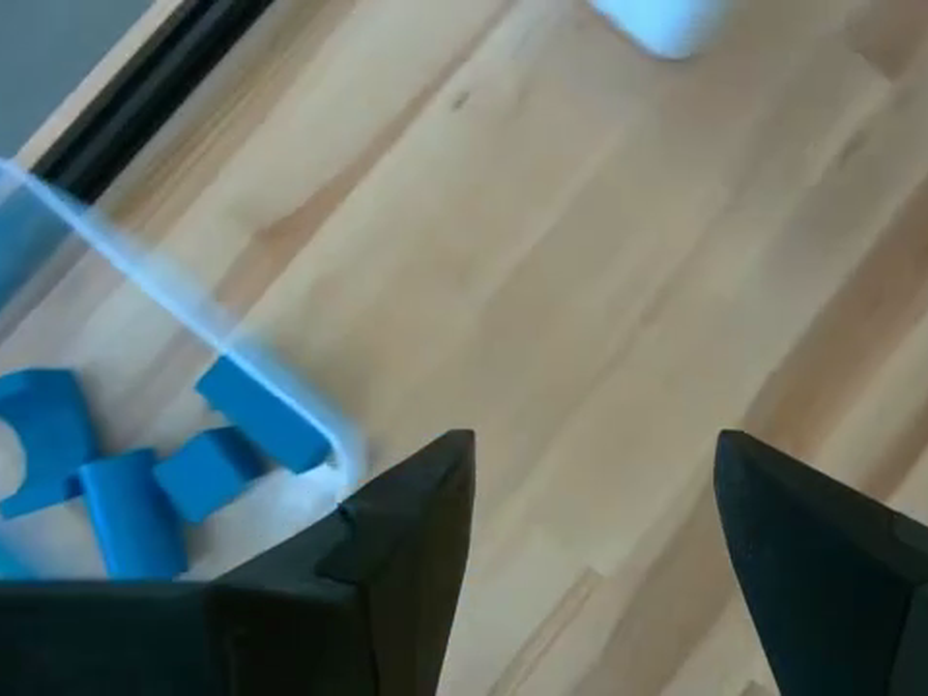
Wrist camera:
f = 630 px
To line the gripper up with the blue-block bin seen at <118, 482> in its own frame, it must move 9.1 centimeters down.
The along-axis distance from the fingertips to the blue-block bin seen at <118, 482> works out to 14.0 centimeters.
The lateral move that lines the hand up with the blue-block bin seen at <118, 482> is 20.0 centimeters left.
